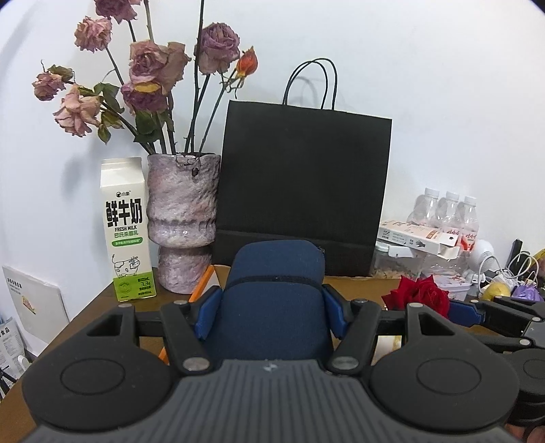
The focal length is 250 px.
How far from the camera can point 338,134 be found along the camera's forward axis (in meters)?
0.346

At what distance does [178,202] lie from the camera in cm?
36.4

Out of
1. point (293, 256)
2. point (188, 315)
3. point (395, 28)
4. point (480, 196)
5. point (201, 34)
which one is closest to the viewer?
point (188, 315)

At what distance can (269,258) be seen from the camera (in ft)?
0.514

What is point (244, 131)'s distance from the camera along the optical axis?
35.4cm

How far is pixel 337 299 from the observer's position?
4.63 inches

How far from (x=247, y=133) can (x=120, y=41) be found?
0.424m

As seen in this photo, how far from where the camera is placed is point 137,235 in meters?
0.359

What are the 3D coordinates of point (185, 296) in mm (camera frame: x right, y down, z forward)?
(-149, 121, 415)

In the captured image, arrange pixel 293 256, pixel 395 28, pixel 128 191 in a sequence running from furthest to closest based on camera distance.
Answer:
pixel 395 28 → pixel 128 191 → pixel 293 256

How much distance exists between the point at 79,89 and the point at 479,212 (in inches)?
32.38

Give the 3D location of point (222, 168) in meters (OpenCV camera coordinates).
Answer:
(-0.072, -0.087, 0.367)

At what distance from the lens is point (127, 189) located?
1.089 ft

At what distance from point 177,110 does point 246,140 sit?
7.98 inches

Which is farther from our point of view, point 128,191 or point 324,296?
point 128,191

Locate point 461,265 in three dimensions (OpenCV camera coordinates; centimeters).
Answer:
(43.8, 8.8, 46.2)

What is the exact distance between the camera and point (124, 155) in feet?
1.538

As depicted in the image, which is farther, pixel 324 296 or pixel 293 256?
pixel 293 256

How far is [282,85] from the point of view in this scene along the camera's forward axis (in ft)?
1.402

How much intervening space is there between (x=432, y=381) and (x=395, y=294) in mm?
141

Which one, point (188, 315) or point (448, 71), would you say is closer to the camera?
point (188, 315)

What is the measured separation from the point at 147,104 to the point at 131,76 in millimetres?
46
